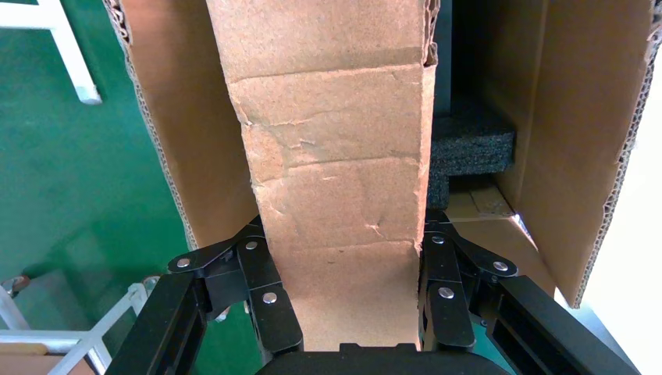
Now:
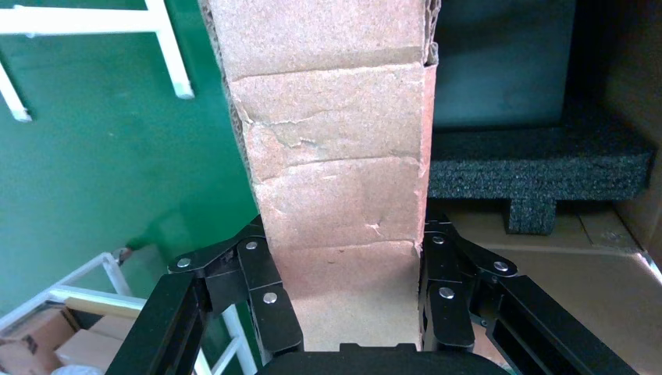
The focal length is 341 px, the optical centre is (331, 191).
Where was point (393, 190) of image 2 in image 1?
moved
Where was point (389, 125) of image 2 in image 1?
moved
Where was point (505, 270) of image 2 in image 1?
on the gripper
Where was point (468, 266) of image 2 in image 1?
on the gripper
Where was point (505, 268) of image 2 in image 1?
on the gripper
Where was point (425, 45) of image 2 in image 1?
on the gripper
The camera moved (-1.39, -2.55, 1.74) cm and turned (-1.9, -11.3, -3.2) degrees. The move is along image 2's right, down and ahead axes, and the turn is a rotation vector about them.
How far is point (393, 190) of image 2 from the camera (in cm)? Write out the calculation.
Match in image 1: it moved, so can't triangulate
Depth by eye: about 10.8 cm
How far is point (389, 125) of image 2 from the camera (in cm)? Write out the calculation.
Match in image 1: it moved, so can't triangulate
Depth by eye: about 9.8 cm
